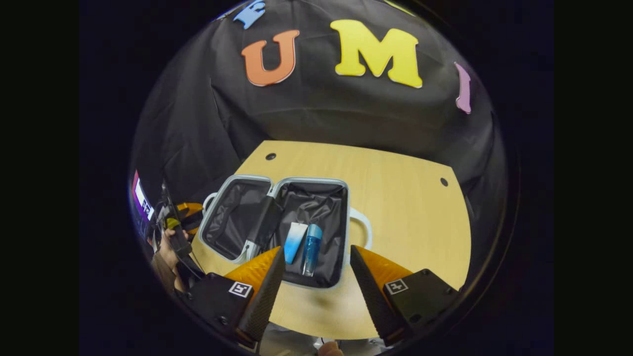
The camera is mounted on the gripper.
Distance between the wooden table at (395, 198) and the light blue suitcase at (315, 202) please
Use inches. 10.6 inches.
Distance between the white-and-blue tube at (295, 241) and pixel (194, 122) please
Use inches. 35.3 inches.
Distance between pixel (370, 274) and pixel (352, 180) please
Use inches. 18.6 inches.
